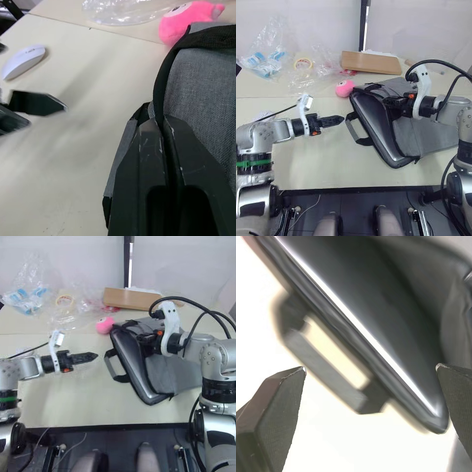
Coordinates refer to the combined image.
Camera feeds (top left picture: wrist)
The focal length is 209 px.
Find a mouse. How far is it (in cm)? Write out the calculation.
Position in the image: (22, 61)
Edge pixels: (2, 74), (44, 46)
Size in pixels = √((44 - 2)² + (74 - 46)²) = 50 px
Real size ≈ 10.6 cm
Depth = focal length × real size / size in pixels = 209 × 10.6 / 50 = 44.3 cm
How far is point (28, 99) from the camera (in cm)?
24.5
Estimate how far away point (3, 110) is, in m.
0.172
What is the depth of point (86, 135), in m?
0.280
